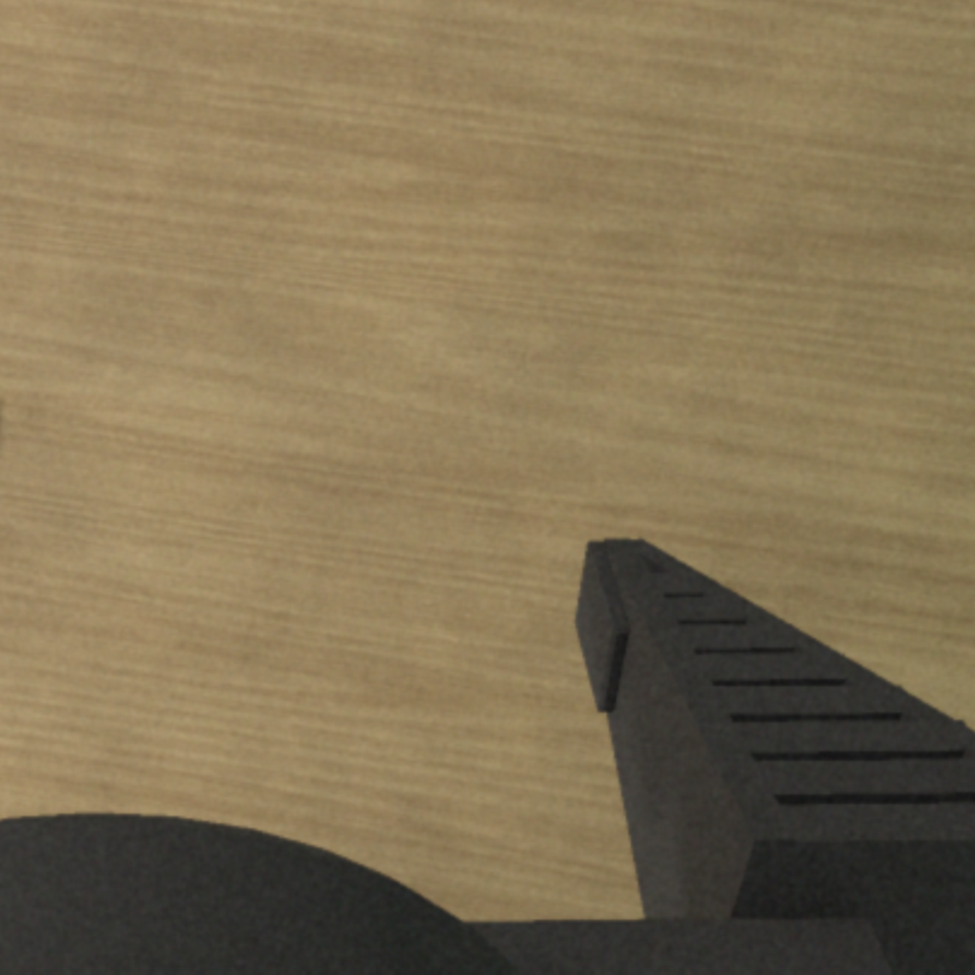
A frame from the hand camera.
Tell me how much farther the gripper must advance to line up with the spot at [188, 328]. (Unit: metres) 0.241 metres.
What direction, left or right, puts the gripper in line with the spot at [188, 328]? Left.
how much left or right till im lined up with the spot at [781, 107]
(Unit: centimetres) 16.0 centimetres right.
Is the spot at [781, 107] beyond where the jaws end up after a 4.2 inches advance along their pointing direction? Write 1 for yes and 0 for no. 1
